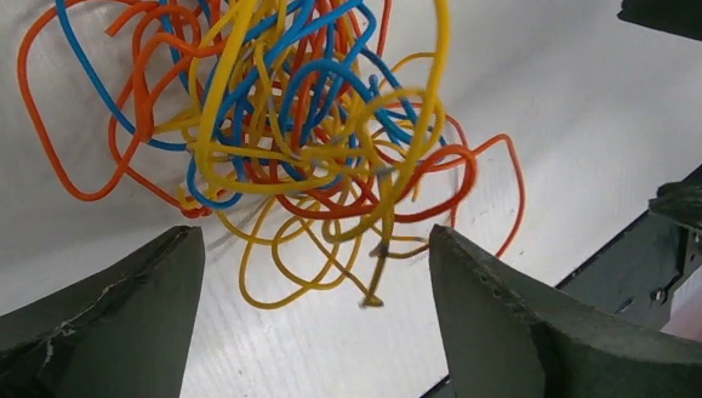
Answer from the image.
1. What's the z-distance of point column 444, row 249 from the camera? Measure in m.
0.133 metres
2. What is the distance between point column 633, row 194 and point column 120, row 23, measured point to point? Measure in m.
0.305 metres
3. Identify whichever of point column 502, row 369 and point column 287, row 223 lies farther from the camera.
point column 287, row 223
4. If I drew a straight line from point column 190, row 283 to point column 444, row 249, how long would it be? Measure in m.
0.065 metres
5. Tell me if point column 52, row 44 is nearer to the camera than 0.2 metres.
yes
